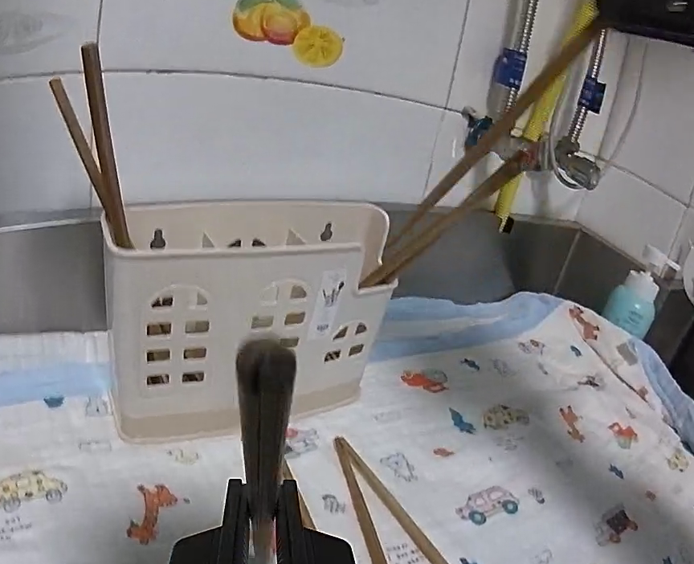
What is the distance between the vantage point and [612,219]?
656 mm

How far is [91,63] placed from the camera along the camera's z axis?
17.6 centimetres

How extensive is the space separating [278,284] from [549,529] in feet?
0.861

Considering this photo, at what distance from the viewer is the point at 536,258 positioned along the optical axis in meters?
0.652

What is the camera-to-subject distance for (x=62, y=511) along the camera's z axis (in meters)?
0.230

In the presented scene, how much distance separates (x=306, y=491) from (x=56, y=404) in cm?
18.9

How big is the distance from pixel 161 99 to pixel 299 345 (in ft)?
0.695

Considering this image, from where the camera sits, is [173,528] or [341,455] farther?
[341,455]

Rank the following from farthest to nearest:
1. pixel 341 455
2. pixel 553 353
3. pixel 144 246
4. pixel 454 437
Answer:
pixel 553 353, pixel 454 437, pixel 341 455, pixel 144 246

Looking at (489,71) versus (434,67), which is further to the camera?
(489,71)

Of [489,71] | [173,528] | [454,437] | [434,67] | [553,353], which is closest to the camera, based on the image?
[173,528]

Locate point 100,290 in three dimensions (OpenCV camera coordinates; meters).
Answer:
(-0.190, 0.002, 0.351)

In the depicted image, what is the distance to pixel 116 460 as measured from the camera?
27.6cm

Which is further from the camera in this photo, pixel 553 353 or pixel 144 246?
pixel 553 353

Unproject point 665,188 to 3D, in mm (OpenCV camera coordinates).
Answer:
(444, -148, 578)

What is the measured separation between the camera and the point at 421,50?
0.437 m

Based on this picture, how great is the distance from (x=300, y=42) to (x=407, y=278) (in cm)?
27.1

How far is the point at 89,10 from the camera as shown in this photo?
27.8 cm

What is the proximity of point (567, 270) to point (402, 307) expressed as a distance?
328mm

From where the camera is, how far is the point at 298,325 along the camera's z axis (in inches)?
12.20

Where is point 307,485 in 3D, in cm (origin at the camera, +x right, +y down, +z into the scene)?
(-2.4, 13.1, 30.0)

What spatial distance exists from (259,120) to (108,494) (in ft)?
1.002

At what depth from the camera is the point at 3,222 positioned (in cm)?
30.0
